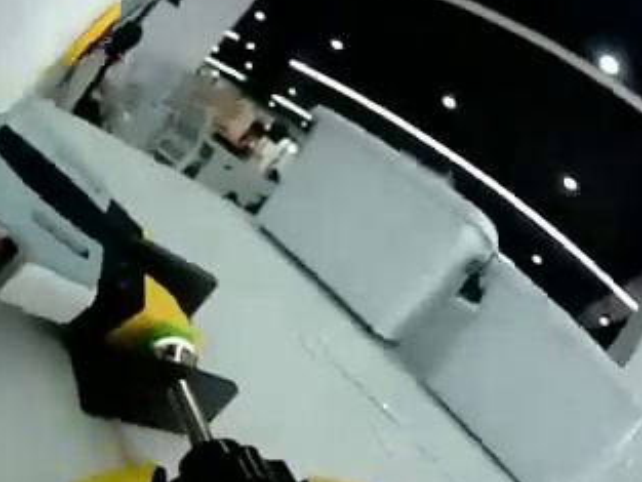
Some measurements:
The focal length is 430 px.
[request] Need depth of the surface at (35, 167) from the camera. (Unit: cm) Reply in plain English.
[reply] Around 12.9 cm.
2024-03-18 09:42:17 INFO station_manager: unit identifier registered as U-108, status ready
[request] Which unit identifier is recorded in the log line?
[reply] The recorded unit identifier is U-108.
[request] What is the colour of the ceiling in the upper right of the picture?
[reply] Black
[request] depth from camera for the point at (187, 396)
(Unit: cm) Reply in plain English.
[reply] It's about 12.5 cm away.
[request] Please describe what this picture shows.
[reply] The picture shows a tilted, somewhat blurred indoor view from a wrist or gripper camera, with gripper parts at the lower left, large block-like objects on a pale surface, and bright lights overhead.
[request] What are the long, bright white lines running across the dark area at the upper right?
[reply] Strip lights
